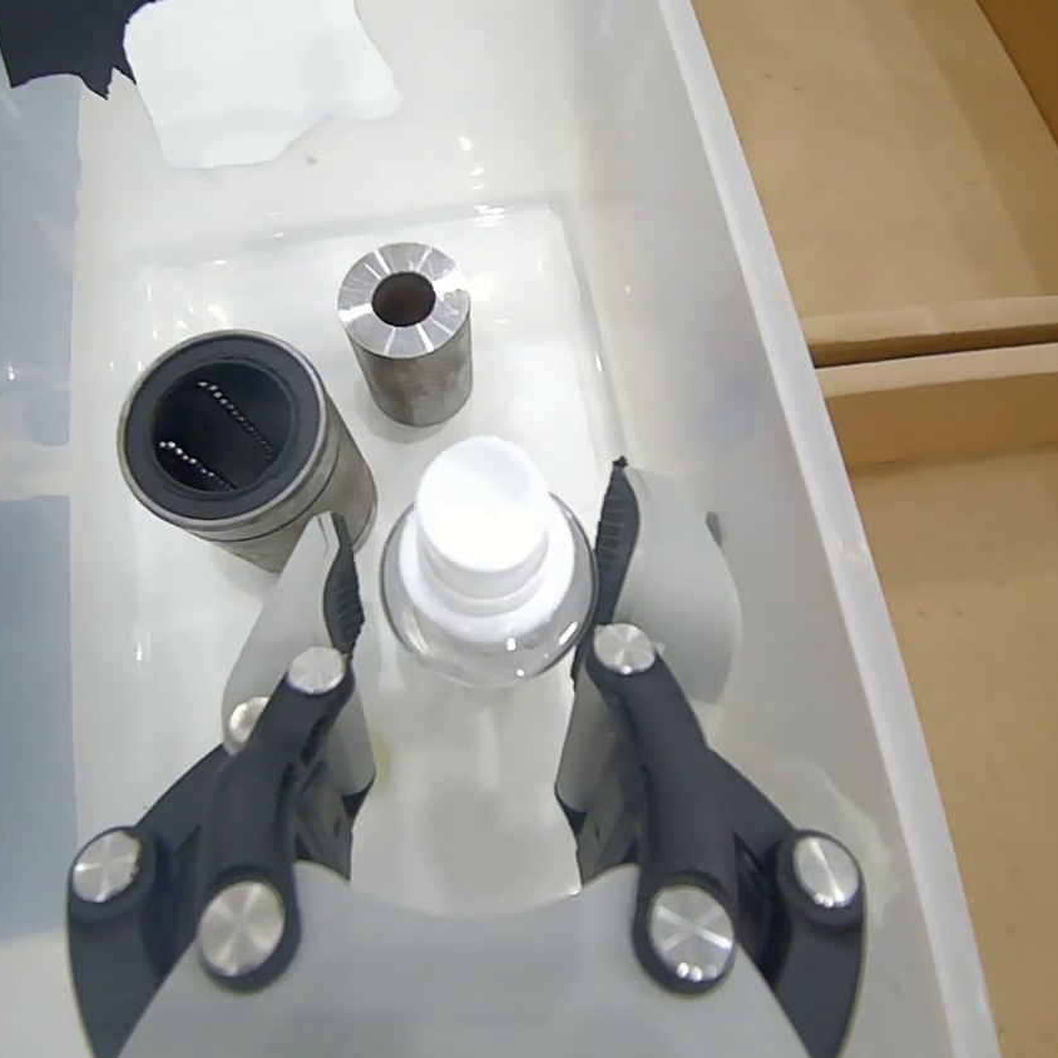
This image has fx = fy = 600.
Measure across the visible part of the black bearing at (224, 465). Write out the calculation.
Real size ≈ 4.9 cm
Endpoints: (147, 507), (335, 406)
Size in pixels = sqrt((335 - 147)^2 + (507 - 406)^2) = 213 px
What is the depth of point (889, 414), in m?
0.158
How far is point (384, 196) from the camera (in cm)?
22.4
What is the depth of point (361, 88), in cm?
18.3
